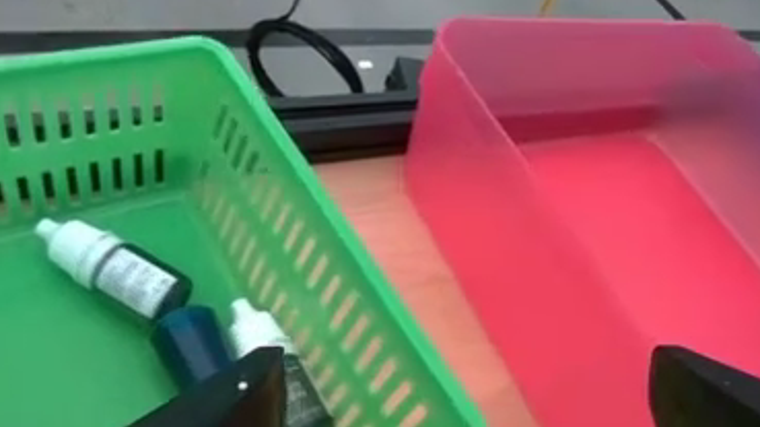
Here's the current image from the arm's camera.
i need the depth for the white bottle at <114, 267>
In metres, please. About 0.194 metres.
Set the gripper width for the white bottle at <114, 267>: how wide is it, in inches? About 0.6 inches.
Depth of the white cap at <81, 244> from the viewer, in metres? About 0.195 metres.
